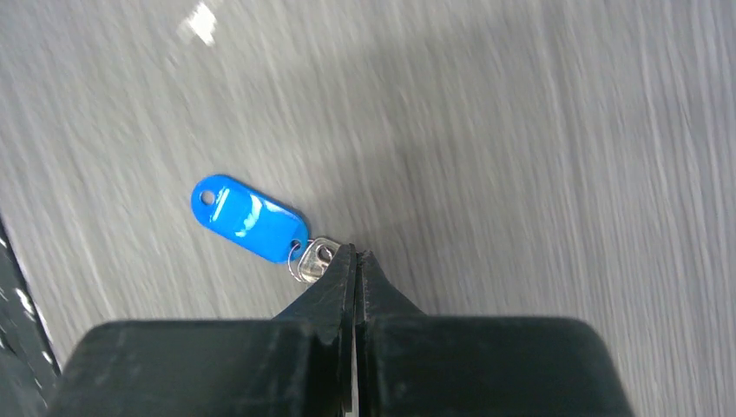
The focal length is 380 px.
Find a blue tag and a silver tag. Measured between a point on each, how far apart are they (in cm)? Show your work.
Blue tag: pixel (241, 215), depth ≈ 14.6 cm
Silver tag: pixel (320, 251), depth ≈ 15.2 cm
Gap across the image ≈ 3.3 cm
Depth gap = 15.2 - 14.6 = 0.6 cm
Straight-line distance = √(gap across the image² + depth gap²) = √(3.3² + 0.6²) = 3.4 cm
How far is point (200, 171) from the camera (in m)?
0.147
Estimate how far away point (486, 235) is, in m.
0.152
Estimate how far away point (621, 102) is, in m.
0.144
